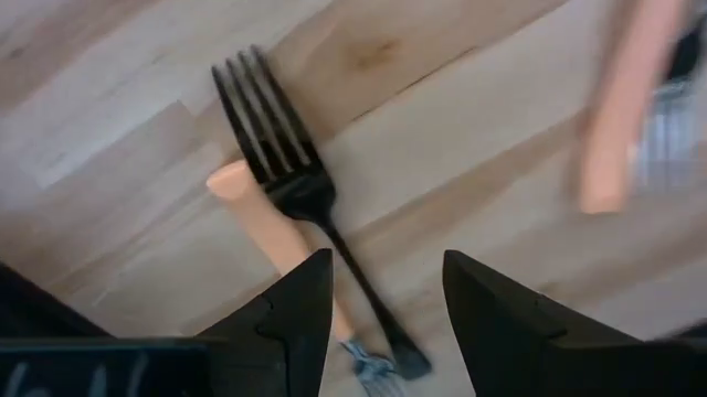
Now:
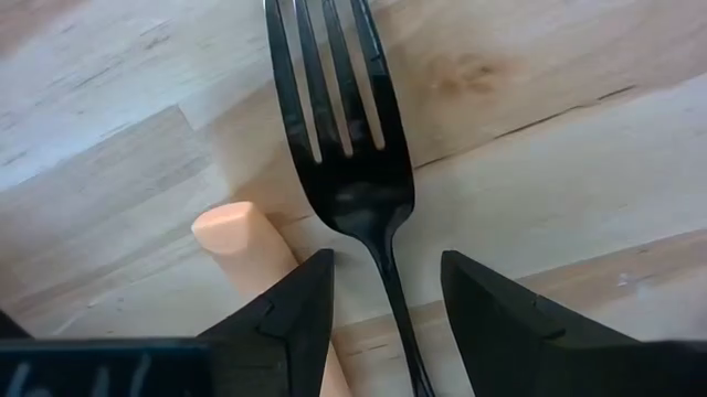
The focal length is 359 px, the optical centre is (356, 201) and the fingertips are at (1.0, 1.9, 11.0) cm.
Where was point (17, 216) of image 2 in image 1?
[59, 207]
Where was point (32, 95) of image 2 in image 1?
[68, 107]
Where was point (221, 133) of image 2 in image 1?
[213, 115]
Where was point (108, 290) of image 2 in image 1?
[138, 255]
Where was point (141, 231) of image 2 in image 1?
[160, 201]
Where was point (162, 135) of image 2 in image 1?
[170, 123]
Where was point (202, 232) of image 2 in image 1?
[215, 183]
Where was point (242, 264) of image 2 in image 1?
[244, 207]
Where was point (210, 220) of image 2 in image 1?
[219, 175]
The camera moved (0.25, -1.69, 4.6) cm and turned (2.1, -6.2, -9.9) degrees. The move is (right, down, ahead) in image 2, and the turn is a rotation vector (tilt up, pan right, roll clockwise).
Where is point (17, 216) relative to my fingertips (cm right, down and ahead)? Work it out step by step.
In image 1: (59, 207)
Lens distortion: small
With the camera's turn undone = (59, 207) rotated by (-2.1, 6.2, 9.9) degrees = (121, 175)
Parallax in x = 121 - 17 = 104 px
Pixels from centre = 121 - 356 = -235 px
Depth = (focal length · move right - pixels from centre · move ahead) / parallax = (359 · 0.25 - (-235) · 4.6) / 104 = (89.75 - (-1081)) / 104 = 1170.75 / 104 = 11.3 cm
Right of the camera = (x - centre x) · depth / focal length = (17 - 356) · 11.3 / 359 = -10.7 cm
Down from the camera = (y - centre y) · depth / focal length = (216 - 201) · 11.3 / 359 = 0.5 cm
Offset = (right, down, depth) - fingertips = (-10.7, 0.5, 11.3) - (1.0, 1.9, 11.0) = (-11.7, -1.4, 0.3) cm
Between the fingers? no
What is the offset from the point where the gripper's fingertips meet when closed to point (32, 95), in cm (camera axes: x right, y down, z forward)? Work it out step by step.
In image 1: (68, 107)
Lens distortion: small
With the camera's turn undone = (68, 107) rotated by (-2.1, 6.2, 9.9) degrees = (146, 86)
Parallax in x = 146 - 32 = 114 px
Pixels from centre = 146 - 356 = -210 px
Depth = (focal length · move right - pixels from centre · move ahead) / parallax = (359 · 0.25 - (-210) · 4.6) / 114 = (89.75 - (-966)) / 114 = 1055.75 / 114 = 9.3 cm
Right of the camera = (x - centre x) · depth / focal length = (32 - 356) · 9.3 / 359 = -8.4 cm
Down from the camera = (y - centre y) · depth / focal length = (95 - 201) · 9.3 / 359 = -2.7 cm
Offset = (right, down, depth) - fingertips = (-8.4, -2.7, 9.3) - (1.0, 1.9, 11.0) = (-9.4, -4.6, -1.7) cm
Between the fingers? no
